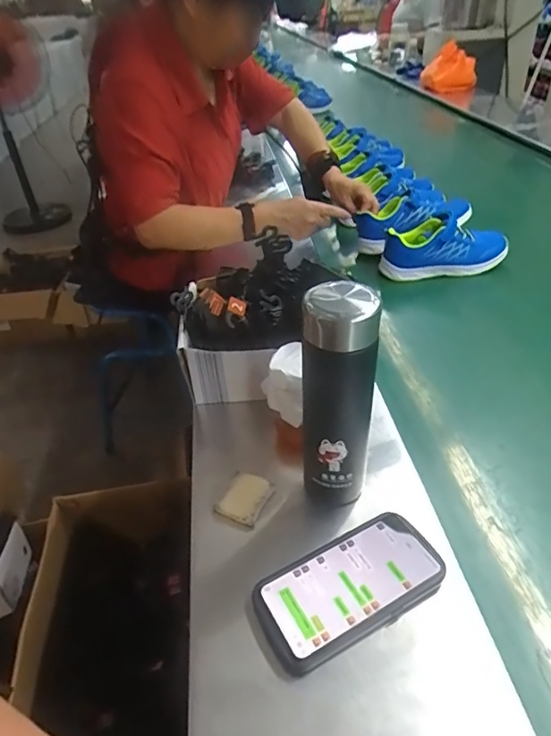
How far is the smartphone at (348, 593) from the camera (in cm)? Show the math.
Edges: (267, 641), (430, 545)
Actual span across the line of sight ≈ 16.6 cm
Apparent span = √((430 − 267)² + (641 − 545)²) = 189 px
Focal length ≈ 500 px
Distance = focal length × actual span ÷ apparent span = 500 × 16.6 ÷ 189 = 43.9 cm
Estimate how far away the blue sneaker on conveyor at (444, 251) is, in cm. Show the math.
Edges: (380, 257), (509, 245)
Actual span across the line of sight ≈ 23.6 cm
Apparent span = √((509 − 380)² + (257 − 245)²) = 130 px
Distance = focal length × actual span ÷ apparent span = 500 × 23.6 ÷ 130 = 90.8 cm
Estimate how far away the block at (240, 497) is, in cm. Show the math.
Edges: (257, 475), (231, 521)
Actual span across the line of sight ≈ 5.4 cm
Apparent span = √((257 − 231)² + (521 − 475)²) = 53 px
Distance = focal length × actual span ÷ apparent span = 500 × 5.4 ÷ 53 = 50.9 cm
